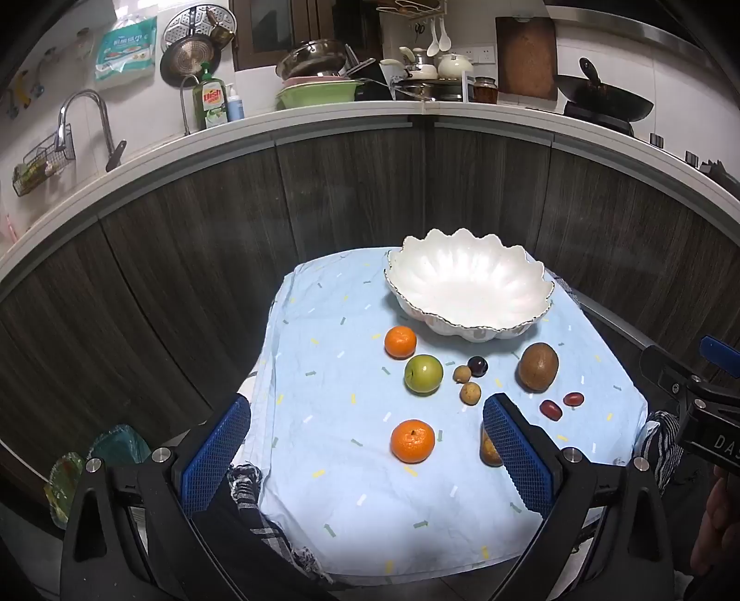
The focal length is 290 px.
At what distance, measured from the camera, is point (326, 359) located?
394 millimetres

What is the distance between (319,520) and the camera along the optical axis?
226 mm

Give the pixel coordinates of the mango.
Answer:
(489, 451)

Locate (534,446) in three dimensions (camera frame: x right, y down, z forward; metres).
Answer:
(0.051, 0.040, 0.068)

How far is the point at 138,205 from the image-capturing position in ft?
1.240

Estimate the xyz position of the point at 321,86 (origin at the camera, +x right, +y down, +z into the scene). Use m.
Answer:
(-0.143, -0.727, 0.683)

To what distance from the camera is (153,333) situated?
51.6cm

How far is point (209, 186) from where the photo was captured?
45.7 centimetres

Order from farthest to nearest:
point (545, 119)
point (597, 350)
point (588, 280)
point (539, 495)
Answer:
point (588, 280) > point (545, 119) > point (597, 350) > point (539, 495)

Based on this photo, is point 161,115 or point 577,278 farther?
point 161,115

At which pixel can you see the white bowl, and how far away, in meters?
[467,287], 0.495 meters

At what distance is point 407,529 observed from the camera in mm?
214

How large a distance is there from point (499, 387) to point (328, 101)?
96.4 centimetres

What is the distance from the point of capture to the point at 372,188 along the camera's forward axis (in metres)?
0.696

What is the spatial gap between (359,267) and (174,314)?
42.9cm

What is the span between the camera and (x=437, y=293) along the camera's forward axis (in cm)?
48.7

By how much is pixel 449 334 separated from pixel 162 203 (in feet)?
1.835

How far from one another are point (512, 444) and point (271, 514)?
10.40 inches

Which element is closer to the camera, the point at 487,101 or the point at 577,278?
the point at 577,278
